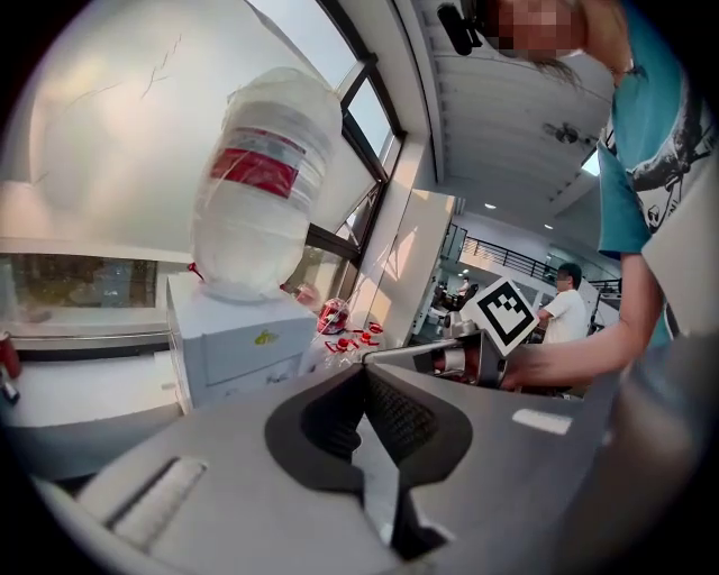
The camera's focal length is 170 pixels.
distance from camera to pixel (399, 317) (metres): 1.5
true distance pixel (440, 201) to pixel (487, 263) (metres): 6.3
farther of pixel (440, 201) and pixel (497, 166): pixel (497, 166)
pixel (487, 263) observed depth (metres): 5.9
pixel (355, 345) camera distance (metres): 1.1
